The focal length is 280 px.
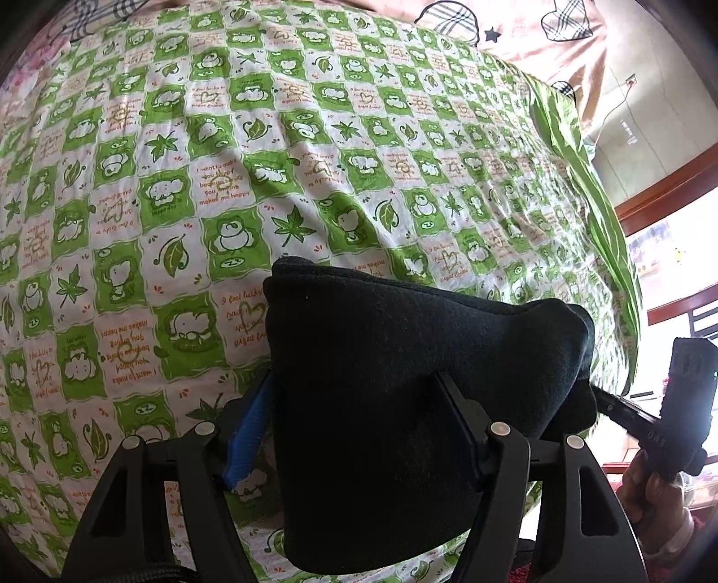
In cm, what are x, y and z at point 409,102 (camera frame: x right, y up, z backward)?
(6.6, 23.2, -25.8)

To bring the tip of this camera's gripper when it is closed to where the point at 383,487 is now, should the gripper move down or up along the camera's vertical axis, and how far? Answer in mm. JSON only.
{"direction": "down", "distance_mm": 44}

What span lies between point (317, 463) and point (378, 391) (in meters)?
0.04

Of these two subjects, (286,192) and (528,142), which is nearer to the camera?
(286,192)

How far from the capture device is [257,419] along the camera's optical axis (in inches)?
3.49

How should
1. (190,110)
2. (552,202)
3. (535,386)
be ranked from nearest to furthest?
1. (535,386)
2. (190,110)
3. (552,202)

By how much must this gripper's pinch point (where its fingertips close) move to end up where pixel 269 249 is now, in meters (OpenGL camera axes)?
(-0.052, 0.067, -0.034)

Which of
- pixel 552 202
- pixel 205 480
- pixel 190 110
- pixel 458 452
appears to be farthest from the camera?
pixel 552 202

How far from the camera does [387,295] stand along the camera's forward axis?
0.390 ft

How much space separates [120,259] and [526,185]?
0.44 meters

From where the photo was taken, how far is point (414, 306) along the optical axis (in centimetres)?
12.2

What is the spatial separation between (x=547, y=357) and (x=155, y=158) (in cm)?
29.4

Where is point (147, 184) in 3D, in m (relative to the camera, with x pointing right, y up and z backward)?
(-0.140, 0.079, -0.138)

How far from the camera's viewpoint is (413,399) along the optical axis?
11.0 cm

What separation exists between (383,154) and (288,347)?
193mm

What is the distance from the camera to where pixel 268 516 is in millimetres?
120

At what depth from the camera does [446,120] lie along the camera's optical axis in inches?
11.01

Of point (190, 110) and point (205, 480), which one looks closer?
point (205, 480)

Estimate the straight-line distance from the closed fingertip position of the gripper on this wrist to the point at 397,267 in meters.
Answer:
0.09

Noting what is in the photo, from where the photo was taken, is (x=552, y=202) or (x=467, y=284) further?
(x=552, y=202)

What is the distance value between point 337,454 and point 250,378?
2.68 inches

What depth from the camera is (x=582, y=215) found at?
361mm

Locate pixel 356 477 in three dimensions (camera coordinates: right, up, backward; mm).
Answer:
(1, -73, -98)

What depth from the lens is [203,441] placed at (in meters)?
0.07

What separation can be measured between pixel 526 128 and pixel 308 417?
0.58 meters

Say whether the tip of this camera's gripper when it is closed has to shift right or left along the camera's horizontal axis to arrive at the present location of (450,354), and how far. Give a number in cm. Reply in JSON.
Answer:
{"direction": "right", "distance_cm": 4.6}

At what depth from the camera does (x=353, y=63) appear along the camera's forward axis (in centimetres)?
22.4
